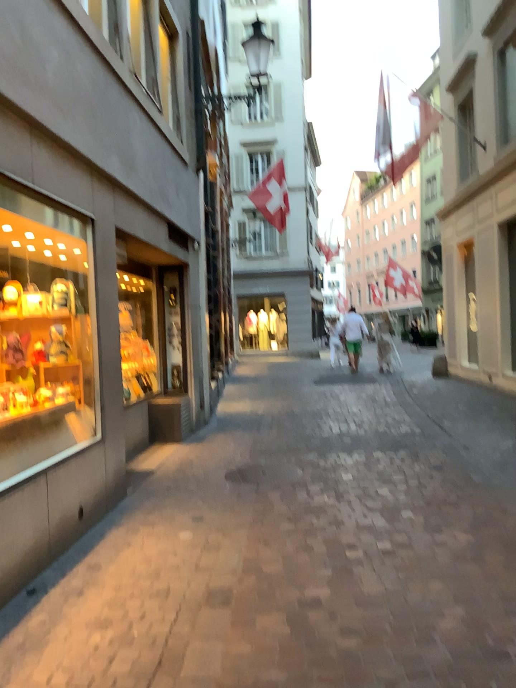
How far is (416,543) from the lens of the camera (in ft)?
11.3

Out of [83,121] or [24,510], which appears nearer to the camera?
[24,510]

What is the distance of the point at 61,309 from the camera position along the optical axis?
4137 mm

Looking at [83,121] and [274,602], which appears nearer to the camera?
[274,602]

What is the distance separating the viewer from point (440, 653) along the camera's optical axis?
230cm

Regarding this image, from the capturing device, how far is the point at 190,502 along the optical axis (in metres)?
4.39

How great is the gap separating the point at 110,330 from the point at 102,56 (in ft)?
6.80

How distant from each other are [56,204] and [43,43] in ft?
3.15

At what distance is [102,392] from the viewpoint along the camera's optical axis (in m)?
4.32

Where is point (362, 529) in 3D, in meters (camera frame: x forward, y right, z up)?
(3.66, 0.68, -1.23)

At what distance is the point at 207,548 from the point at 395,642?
1401mm

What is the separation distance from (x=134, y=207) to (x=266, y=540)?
295 centimetres

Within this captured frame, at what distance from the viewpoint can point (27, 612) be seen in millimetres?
2703

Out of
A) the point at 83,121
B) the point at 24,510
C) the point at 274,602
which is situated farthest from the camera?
the point at 83,121

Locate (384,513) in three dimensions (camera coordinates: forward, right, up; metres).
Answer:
(3.96, 0.88, -1.22)

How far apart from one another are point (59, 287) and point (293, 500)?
7.72 feet

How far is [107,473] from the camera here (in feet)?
14.0

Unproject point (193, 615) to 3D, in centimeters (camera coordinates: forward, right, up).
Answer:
(266, -29, -130)

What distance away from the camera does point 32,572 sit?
308 centimetres

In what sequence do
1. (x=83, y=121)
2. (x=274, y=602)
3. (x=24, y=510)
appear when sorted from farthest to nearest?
(x=83, y=121)
(x=24, y=510)
(x=274, y=602)

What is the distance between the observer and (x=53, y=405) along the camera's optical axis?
3.75 metres

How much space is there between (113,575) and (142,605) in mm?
417
